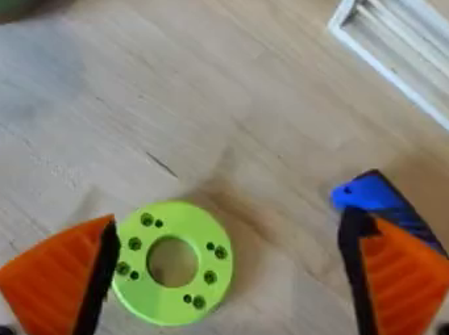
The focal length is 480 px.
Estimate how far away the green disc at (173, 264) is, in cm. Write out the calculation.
Real size ≈ 9.0 cm
Edges: (173, 201), (173, 325)
Apparent size = 325 - 201 = 124 px
Depth = focal length * real size / apparent size = 480 * 9.0 / 124 = 34.8 cm
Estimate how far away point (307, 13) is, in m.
0.45
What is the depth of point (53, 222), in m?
0.36
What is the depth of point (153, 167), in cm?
38.4
